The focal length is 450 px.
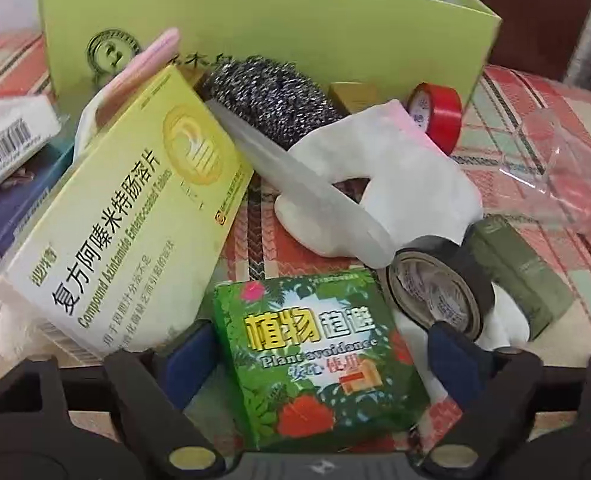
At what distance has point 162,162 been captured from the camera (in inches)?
6.34

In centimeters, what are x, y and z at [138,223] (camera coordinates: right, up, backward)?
(-5.3, 0.5, -14.4)

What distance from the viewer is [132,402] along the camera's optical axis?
78mm

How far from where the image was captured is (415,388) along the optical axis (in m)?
0.14

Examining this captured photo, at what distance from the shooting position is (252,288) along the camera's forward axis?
0.15 metres

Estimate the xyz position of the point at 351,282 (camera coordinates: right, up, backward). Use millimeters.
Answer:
(20, -15, -156)

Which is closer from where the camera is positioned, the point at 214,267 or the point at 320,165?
the point at 214,267

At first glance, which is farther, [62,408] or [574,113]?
[574,113]

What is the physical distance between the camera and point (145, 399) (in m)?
0.08

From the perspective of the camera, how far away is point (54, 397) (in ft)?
0.25

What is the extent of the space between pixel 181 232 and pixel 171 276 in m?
0.02

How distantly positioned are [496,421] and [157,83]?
16.6 cm

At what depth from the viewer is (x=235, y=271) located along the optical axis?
18.5 centimetres

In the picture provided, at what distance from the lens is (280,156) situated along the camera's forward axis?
0.20 m

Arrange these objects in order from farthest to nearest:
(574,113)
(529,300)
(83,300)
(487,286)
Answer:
(574,113), (529,300), (487,286), (83,300)

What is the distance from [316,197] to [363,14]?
12.1 centimetres

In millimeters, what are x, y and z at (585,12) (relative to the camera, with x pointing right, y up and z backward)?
(327, 257, -374)

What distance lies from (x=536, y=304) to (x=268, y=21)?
0.20 m

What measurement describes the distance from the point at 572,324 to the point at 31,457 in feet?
0.76

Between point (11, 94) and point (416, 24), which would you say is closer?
point (416, 24)

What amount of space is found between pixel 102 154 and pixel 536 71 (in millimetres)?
480

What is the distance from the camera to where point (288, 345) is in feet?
0.45

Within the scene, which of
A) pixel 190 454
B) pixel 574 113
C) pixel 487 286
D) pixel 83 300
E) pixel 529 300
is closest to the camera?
pixel 190 454
